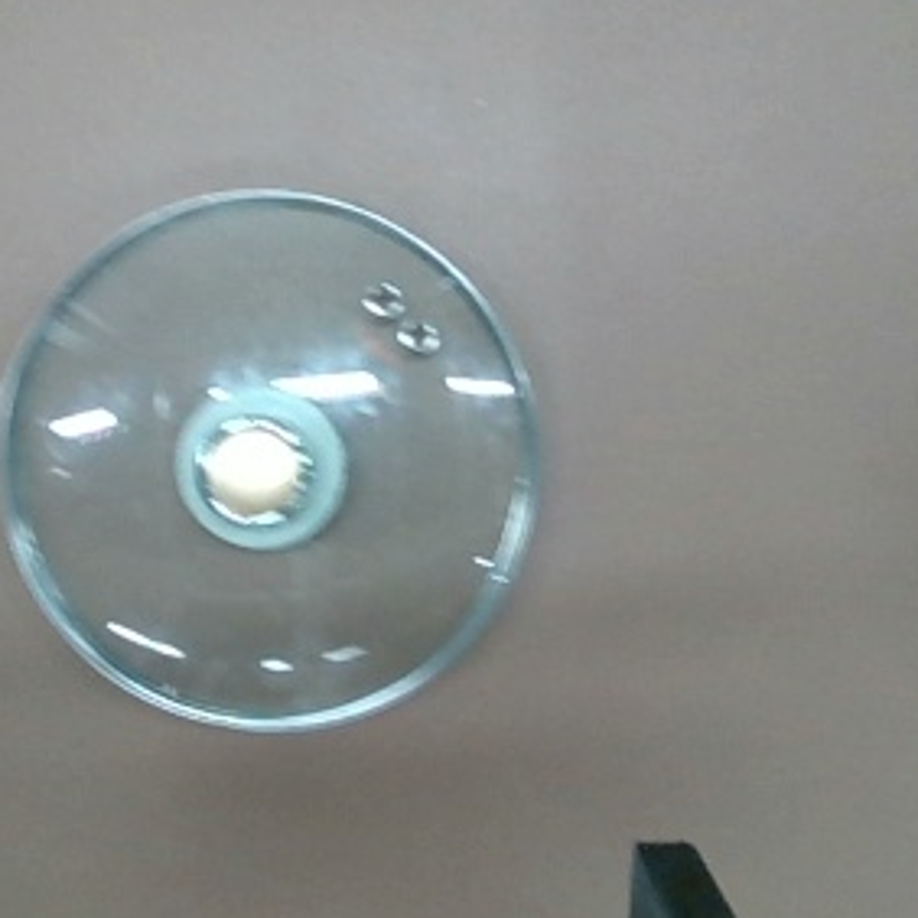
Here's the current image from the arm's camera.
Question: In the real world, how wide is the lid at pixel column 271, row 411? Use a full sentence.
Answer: Edge to edge, the lid at pixel column 271, row 411 spans 9.4 inches.

